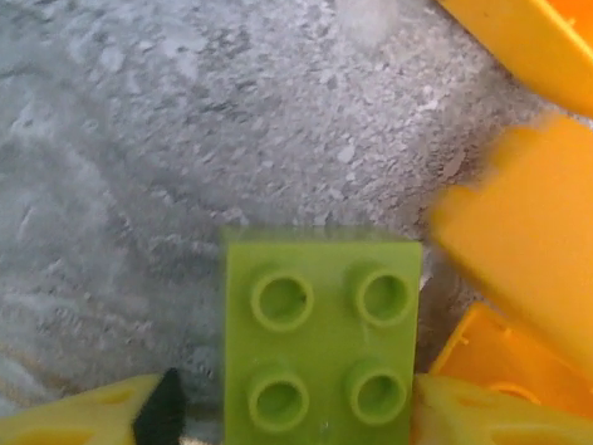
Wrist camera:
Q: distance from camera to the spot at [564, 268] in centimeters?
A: 8.5 cm
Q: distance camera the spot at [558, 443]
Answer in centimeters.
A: 6.9 cm
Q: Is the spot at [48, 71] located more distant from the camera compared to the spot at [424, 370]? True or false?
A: false
